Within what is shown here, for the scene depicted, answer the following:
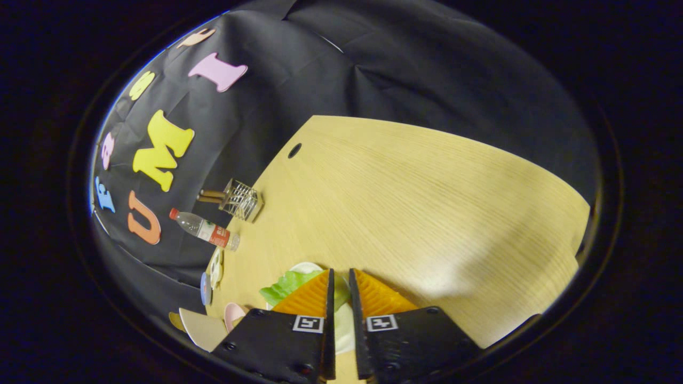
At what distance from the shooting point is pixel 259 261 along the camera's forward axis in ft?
0.95

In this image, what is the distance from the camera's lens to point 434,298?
98 millimetres

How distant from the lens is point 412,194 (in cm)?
16.9

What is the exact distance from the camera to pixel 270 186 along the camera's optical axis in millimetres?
466

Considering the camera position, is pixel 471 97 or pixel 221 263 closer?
pixel 471 97

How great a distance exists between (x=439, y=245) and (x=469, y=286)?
2.08 inches

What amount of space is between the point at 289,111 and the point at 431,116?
61.8 cm

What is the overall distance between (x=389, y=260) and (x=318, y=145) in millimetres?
345

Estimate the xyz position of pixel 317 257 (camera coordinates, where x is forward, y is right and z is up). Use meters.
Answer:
(0.203, -0.036, -0.091)

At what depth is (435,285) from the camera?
105mm

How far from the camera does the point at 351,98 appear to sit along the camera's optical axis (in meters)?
0.71

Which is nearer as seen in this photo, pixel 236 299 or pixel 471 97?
pixel 236 299

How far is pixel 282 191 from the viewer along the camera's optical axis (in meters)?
0.38

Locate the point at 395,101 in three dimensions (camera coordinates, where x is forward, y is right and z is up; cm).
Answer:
(65.6, 22.6, 49.5)

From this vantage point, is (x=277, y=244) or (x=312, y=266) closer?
(x=312, y=266)

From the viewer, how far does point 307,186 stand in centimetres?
31.6

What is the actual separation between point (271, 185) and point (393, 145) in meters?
0.37

